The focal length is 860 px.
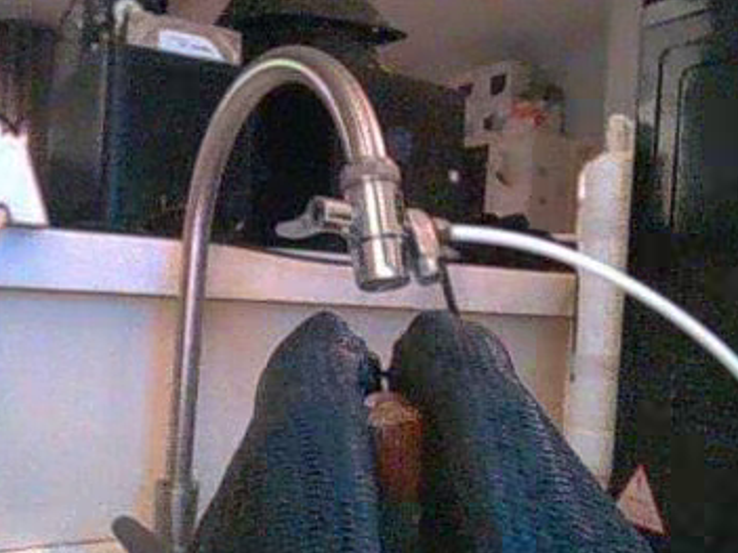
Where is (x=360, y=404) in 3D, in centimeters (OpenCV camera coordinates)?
(-0.1, 1.2, 8.0)

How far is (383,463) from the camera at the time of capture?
81 millimetres

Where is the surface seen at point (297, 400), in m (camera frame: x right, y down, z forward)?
(-0.007, 0.011, 0.077)

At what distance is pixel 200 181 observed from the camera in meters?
0.479

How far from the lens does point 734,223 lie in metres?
0.549

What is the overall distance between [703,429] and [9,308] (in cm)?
44.1

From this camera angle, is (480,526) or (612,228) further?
(612,228)

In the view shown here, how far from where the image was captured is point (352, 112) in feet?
1.228

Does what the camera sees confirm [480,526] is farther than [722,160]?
No

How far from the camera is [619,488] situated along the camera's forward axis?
601 millimetres

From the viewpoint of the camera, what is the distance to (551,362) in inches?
29.25

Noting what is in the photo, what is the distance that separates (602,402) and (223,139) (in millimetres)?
339

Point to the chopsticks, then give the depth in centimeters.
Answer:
(390,434), 8.1 centimeters

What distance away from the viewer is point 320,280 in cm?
58.9

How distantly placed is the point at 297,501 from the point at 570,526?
0.069 feet

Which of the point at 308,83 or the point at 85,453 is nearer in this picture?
the point at 308,83

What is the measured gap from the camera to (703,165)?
57.2 cm

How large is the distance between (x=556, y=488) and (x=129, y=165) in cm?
60.5
